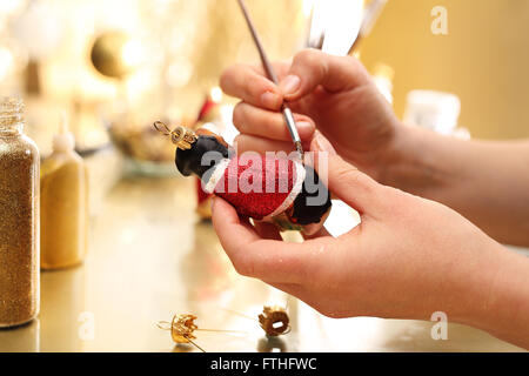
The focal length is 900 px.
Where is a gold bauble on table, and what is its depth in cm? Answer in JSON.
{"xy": [112, 54], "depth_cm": 104.0}
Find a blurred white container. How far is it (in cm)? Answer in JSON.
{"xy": [433, 111], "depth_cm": 106.2}
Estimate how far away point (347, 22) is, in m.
0.839
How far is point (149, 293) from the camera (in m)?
0.704
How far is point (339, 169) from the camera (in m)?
0.584
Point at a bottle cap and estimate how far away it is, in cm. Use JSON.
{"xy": [64, 138], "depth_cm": 71.5}
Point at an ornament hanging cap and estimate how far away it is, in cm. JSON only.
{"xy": [178, 135], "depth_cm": 58.2}
